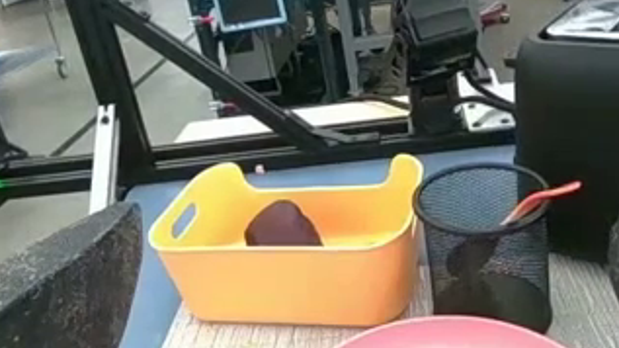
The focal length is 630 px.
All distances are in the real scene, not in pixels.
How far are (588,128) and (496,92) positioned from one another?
288 millimetres

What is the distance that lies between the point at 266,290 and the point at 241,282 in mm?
19

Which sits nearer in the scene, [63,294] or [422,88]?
[63,294]

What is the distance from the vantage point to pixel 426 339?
405 mm

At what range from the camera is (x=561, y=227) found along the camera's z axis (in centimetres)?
48.1

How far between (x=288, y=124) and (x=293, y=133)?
0.013 meters

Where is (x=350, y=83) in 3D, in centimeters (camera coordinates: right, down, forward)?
(19.5, -43.7, 297.9)

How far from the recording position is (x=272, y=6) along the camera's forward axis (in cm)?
263.7

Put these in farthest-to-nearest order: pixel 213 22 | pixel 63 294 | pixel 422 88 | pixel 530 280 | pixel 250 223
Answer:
1. pixel 213 22
2. pixel 422 88
3. pixel 250 223
4. pixel 530 280
5. pixel 63 294

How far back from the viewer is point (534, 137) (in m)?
0.450

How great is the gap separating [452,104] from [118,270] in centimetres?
61.7

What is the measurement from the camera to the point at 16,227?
8.644 feet

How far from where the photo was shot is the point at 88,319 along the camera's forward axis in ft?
0.289

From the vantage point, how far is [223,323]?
49.7 centimetres

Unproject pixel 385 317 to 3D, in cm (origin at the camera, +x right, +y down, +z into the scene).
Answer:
(5.4, 10.1, 45.7)

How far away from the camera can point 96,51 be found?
68.4cm

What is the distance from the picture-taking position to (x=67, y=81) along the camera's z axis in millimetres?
4006

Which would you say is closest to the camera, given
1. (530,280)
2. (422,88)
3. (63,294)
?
(63,294)

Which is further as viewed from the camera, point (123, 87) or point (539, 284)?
point (123, 87)

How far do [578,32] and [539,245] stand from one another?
0.148 m

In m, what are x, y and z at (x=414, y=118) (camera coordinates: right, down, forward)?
(0.117, -0.063, 0.696)

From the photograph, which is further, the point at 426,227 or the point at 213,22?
the point at 213,22
